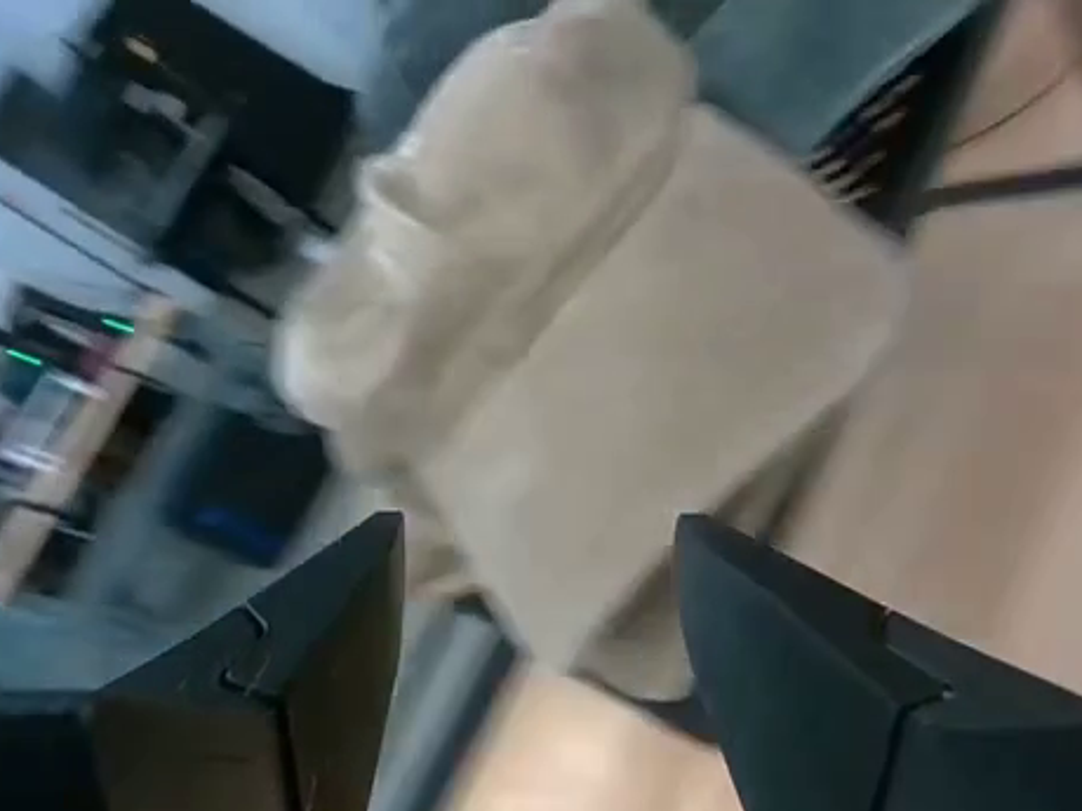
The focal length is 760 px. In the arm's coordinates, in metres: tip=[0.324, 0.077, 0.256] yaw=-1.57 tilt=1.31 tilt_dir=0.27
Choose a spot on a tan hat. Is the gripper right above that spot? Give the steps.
Tan hat: at (617, 353)
Going straight down, the gripper lands: below the picture
Error right in the picture ≈ -0.003 m
Error up in the picture ≈ 0.101 m
Picture right, in the arm's axes = (cos(yaw), sin(yaw)) = (cos(-1.57), sin(-1.57)) = (0.001, -1.000)
Picture up, in the arm's axes = (-sin(yaw), cos(yaw)) = (1.000, 0.001)
Move = error right * picture right + error up * picture up = -0.003 * (0.001, -1.000) + 0.101 * (1.000, 0.001) = (0.101, 0.003) m
Goal = tip + move = (0.324, 0.077) + (0.101, 0.003) = (0.425, 0.080) m
Distance to move = sqrt(0.101^2 + 0.003^2) = 0.101 m
Lined up (within 0.02 m)? 0.101 >= 0.02, so no
